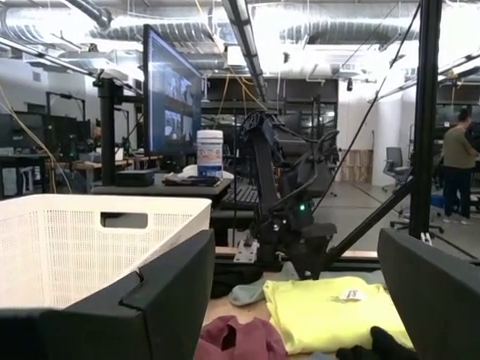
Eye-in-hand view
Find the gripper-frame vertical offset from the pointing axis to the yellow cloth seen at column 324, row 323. down by 32.2cm
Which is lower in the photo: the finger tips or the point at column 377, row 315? the point at column 377, row 315
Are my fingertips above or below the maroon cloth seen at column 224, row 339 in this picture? above
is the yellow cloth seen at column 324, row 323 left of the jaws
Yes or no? no
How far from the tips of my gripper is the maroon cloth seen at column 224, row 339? 41.5cm
